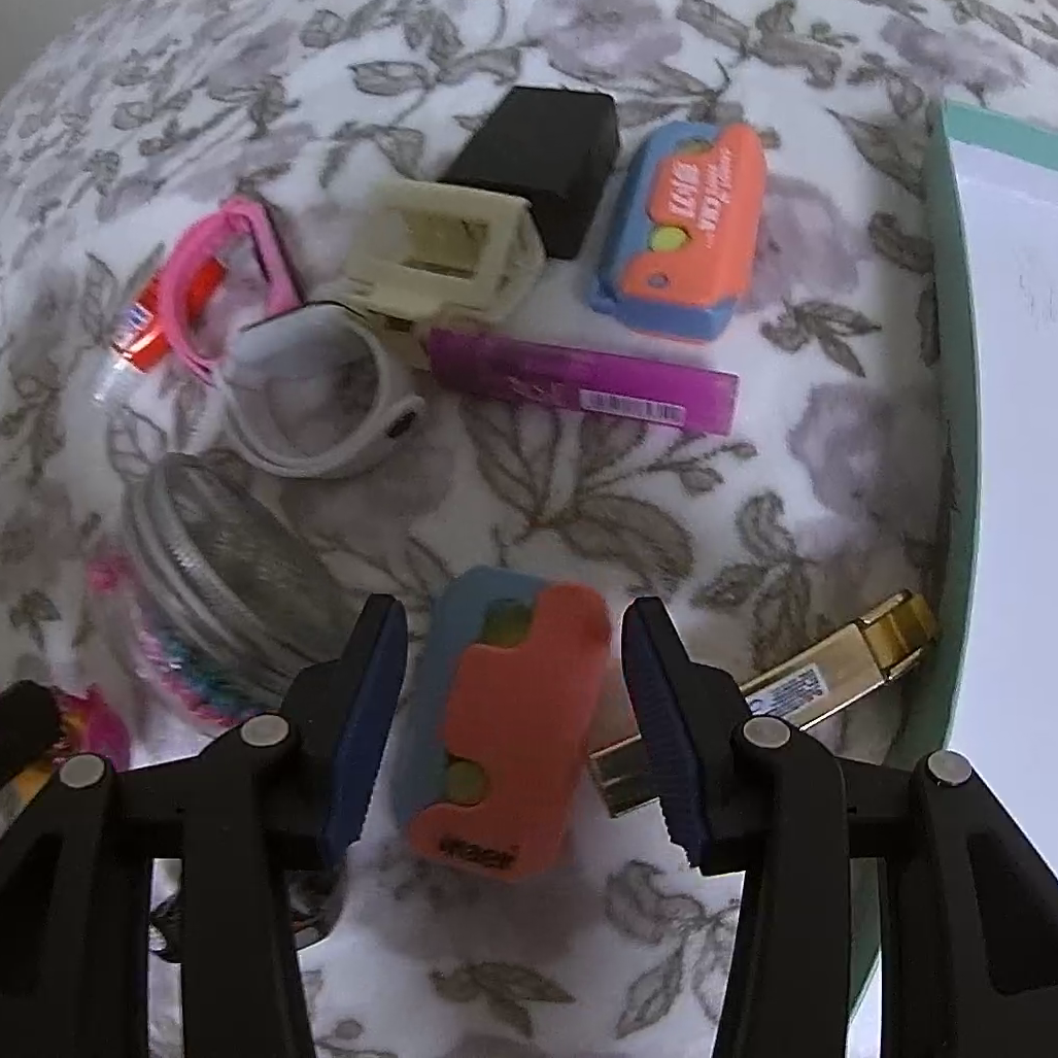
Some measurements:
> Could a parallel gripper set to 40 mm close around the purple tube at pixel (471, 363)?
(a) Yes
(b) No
a
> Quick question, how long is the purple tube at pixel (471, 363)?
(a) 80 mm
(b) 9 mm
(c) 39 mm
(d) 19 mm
a
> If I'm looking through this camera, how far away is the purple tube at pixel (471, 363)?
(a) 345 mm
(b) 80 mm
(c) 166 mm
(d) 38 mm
c
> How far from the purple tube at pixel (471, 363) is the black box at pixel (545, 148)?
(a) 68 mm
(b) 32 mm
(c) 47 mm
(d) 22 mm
a
